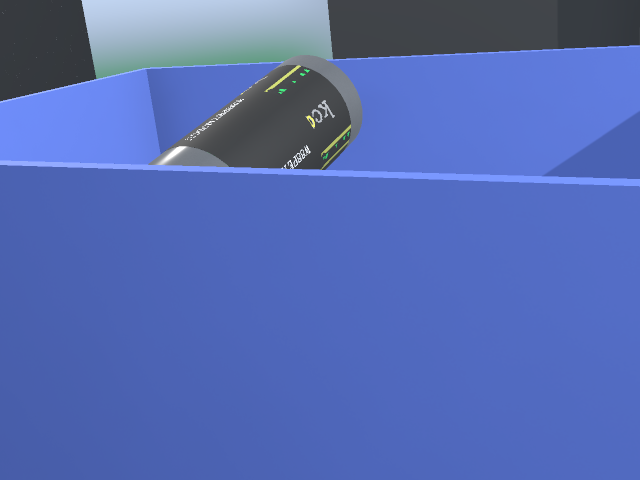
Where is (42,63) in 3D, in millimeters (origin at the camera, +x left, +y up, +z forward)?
(764, 486, 2174)

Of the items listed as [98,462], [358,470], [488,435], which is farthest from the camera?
[98,462]

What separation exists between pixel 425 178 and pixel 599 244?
0.045 meters

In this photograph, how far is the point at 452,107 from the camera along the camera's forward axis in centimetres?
45.6

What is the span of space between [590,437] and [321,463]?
0.085 meters

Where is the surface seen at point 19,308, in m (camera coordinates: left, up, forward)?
(0.112, -0.026, 0.295)

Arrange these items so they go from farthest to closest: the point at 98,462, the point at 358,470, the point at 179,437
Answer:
the point at 98,462, the point at 179,437, the point at 358,470

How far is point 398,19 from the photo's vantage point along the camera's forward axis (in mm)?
665

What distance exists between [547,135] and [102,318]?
10.67 inches

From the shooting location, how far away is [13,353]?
30.6 centimetres

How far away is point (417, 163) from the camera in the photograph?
47.8 centimetres

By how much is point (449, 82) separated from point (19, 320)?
0.271 metres

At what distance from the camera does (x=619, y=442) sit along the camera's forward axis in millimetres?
198

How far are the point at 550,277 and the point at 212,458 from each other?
139 millimetres

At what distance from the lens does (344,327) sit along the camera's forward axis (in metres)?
0.226

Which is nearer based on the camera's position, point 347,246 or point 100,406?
point 347,246

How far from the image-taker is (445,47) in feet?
2.126

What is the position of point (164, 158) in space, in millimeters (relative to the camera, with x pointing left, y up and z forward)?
(69, 36, 351)

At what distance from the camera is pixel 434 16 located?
64.5 centimetres

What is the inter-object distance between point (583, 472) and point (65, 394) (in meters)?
0.189

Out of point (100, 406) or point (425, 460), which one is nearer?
point (425, 460)

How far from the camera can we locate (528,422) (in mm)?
208

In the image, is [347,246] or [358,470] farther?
[358,470]
